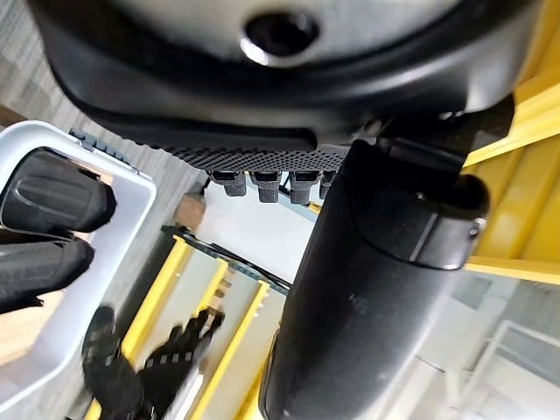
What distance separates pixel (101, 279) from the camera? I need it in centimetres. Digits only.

67.1

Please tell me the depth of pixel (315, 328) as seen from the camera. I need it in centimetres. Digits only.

6.9

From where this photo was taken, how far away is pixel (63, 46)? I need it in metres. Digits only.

0.041

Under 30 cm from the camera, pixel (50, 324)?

No

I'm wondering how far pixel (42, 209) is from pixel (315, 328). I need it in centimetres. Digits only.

60.9

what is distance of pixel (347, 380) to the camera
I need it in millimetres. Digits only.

72

